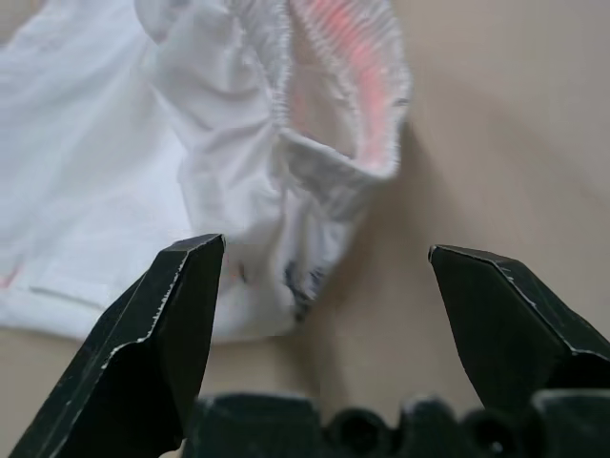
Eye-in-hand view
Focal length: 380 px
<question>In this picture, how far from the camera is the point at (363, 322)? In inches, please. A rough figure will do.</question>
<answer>5</answer>
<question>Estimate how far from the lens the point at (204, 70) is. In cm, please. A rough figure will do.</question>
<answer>14</answer>
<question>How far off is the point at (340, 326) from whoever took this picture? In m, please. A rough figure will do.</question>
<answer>0.13</answer>
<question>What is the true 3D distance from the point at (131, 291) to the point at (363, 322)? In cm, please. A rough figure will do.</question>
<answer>8</answer>
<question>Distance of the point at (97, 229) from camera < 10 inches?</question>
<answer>Yes.</answer>
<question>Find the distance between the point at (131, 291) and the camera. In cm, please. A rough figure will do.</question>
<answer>7</answer>
